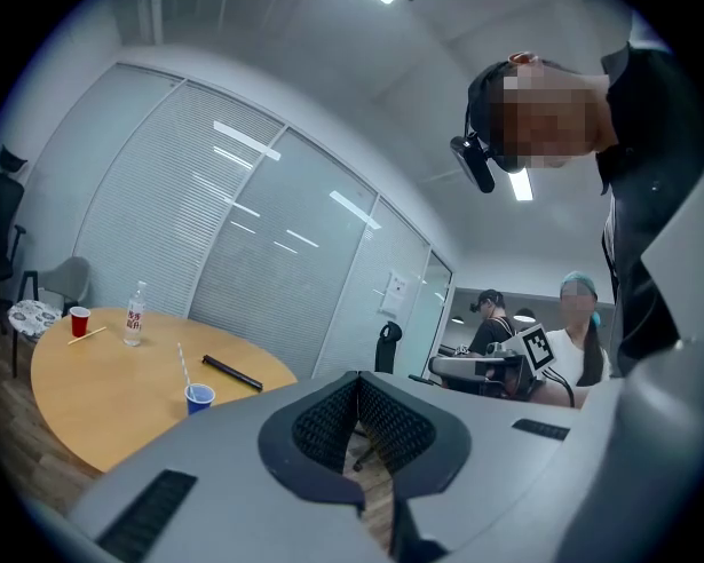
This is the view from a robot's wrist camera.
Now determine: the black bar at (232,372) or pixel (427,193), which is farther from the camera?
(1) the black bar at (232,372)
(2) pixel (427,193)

2

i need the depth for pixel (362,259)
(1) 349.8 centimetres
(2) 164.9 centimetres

2

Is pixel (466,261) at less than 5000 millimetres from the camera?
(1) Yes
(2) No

1

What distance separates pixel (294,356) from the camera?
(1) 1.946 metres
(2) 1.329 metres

2

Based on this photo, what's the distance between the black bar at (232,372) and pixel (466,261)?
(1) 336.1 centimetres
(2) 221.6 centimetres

1

